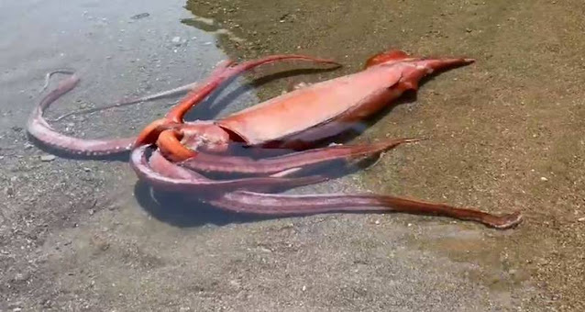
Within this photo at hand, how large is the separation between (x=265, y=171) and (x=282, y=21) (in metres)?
1.75

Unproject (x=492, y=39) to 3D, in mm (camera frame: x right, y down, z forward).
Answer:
(1152, -672, 4113)

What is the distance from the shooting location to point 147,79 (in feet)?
13.6

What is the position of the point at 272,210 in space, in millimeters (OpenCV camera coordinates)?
(-84, 232, 3035)

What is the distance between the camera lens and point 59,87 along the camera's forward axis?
4.09 metres

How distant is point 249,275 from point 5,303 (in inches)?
38.4

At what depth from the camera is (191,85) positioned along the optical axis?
393cm

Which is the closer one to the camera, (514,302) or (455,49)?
(514,302)

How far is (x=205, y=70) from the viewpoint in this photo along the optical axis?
4.16 meters

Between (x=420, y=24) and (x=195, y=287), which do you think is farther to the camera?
(x=420, y=24)

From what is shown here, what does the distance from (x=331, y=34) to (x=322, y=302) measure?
7.17 feet

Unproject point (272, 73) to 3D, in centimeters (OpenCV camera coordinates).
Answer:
(-11, -47, 406)

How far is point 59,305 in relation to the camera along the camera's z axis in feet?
9.14

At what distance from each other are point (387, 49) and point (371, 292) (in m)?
1.89

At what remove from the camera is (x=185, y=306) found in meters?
2.71

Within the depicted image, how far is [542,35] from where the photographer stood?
4078 mm

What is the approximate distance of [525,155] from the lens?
3203 mm

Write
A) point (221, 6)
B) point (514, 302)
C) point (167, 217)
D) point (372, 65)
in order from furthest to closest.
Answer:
point (221, 6)
point (372, 65)
point (167, 217)
point (514, 302)

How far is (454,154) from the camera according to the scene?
10.8 feet

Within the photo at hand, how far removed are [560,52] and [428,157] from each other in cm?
119

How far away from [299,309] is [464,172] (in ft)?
3.37

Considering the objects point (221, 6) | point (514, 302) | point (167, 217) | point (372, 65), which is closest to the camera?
point (514, 302)
